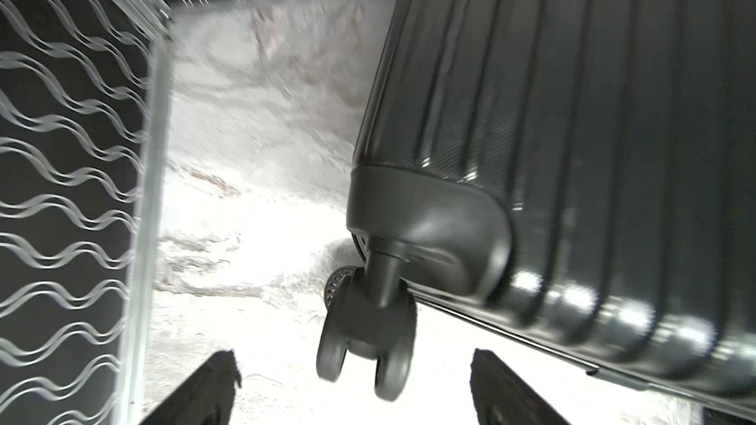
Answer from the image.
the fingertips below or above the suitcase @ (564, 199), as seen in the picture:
below
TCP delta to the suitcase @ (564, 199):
right by 8.1 centimetres / up by 3.9 centimetres / forward by 4.1 centimetres
